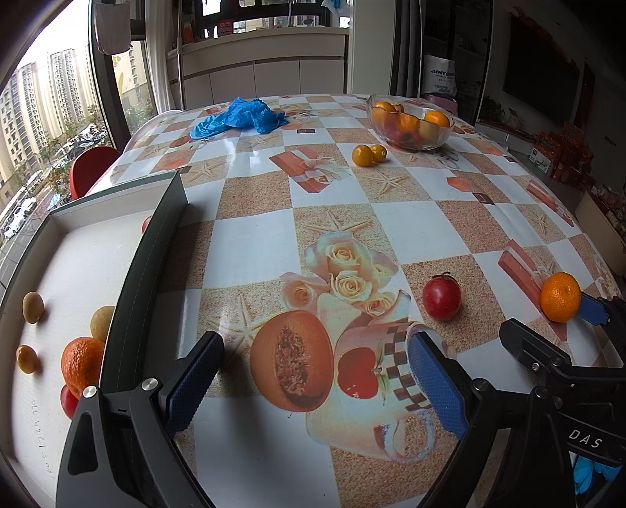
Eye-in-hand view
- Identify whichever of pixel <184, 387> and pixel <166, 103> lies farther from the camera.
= pixel <166, 103>
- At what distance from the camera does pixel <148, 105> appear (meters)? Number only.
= 1.063
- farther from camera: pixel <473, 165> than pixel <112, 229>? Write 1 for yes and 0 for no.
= 1
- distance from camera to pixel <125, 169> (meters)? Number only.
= 0.262
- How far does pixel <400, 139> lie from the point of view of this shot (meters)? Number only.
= 0.254
